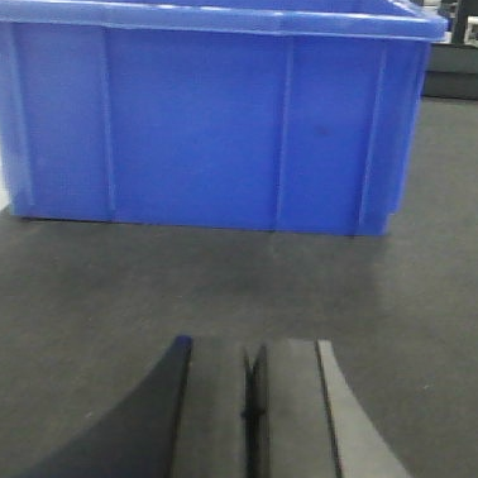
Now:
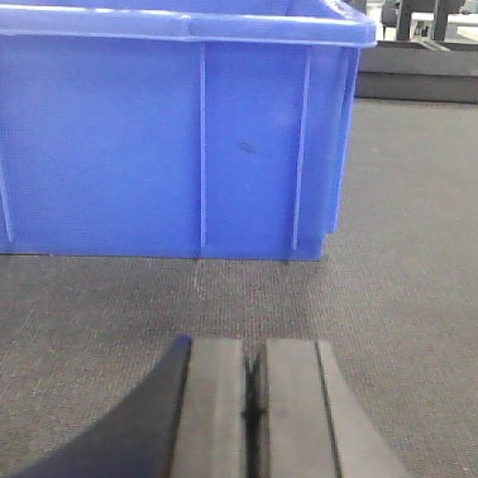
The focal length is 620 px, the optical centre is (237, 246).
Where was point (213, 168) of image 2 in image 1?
[292, 149]
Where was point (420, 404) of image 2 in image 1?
[476, 353]
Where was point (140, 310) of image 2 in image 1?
[227, 270]
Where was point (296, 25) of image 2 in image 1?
[376, 22]
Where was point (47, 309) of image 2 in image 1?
[148, 265]
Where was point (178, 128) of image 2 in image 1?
[264, 113]
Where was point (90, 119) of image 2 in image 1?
[188, 103]
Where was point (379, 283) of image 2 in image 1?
[439, 257]
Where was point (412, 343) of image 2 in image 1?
[469, 306]
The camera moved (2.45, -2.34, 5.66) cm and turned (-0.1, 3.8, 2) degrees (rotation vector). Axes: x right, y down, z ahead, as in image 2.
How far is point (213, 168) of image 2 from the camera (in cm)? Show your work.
In image 1: (292, 149)
Lens distortion: small
Without the rotation = (292, 149) rotated by (0.1, -3.8, -2) degrees = (247, 147)
Parallax in x = 247 − 213 = 34 px
Pixels from centre = 247 − 237 = 10 px
Depth = (focal length × move right − pixels from centre × move ahead) / parallax = (620 × 2.45 − 10 × 5.66) / 34 = (1519 − 56.6) / 34 = 1462.4 / 34 = 43.0 cm
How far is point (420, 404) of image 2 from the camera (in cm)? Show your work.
In image 1: (476, 353)
Lens distortion: small
Without the rotation = (476, 353) rotated by (0.1, -3.8, -2) degrees = (433, 342)
Parallax in y = 342 − 404 = -62 px
Pixels from centre = 342 − 246 = 96 px
Depth = (focal length × move down − pixels from centre × move ahead) / parallax = (620 × (-2.34) − 96 × 5.66) / (-62) = (-1450.8 − 543.36) / (-62) = -1994.16 / (-62) = 32.2 cm
